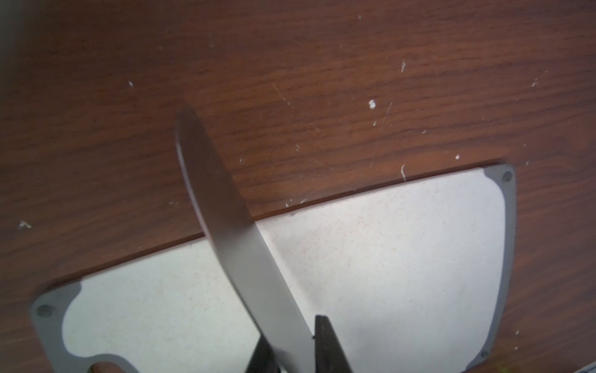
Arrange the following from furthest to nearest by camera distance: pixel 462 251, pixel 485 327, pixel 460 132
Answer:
pixel 485 327, pixel 462 251, pixel 460 132

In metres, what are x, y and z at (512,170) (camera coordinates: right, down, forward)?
(0.168, -0.021, 0.163)

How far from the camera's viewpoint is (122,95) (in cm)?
10.2

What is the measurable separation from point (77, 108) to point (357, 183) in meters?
0.154

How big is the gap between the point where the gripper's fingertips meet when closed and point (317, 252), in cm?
5.5

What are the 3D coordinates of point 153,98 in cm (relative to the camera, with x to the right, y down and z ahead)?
(-7.3, -4.7, 10.5)

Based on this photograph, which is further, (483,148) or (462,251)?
(462,251)

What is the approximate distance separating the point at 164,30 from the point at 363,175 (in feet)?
0.425

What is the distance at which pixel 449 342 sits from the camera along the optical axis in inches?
8.00

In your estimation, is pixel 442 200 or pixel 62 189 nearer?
pixel 62 189

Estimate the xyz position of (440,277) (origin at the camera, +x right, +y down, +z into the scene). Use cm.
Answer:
(12.0, 6.2, 17.7)

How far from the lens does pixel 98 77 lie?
0.323 feet

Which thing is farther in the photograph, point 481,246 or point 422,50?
point 481,246

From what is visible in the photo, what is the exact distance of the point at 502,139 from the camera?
155 mm

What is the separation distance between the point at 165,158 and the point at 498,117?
221 mm

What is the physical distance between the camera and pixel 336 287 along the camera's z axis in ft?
0.517

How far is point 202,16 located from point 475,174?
7.82 inches

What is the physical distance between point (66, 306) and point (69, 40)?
0.433 feet

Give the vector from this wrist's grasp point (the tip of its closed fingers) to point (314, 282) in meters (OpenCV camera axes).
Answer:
(0.012, 0.007, 0.057)

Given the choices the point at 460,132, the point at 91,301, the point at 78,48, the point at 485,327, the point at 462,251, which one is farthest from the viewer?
the point at 485,327

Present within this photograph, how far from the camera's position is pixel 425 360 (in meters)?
0.202

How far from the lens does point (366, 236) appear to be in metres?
0.151

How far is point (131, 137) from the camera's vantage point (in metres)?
0.107

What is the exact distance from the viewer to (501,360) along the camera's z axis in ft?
0.768

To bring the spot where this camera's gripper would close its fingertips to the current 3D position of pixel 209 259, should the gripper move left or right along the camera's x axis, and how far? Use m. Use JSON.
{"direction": "left", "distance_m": 0.056}

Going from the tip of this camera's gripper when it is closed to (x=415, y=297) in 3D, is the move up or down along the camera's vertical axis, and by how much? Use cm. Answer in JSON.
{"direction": "down", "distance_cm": 2.8}

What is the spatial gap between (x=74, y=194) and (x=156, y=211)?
0.038 meters
